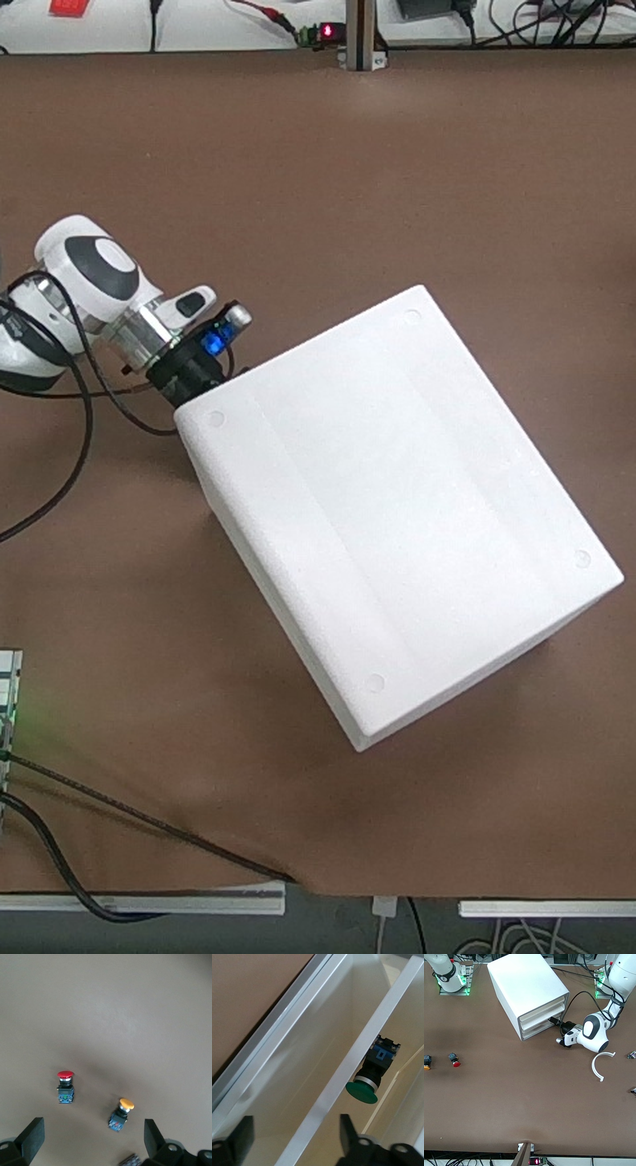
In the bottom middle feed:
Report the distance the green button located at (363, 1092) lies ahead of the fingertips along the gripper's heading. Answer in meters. 0.05 m
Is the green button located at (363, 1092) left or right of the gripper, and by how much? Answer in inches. right 3 in
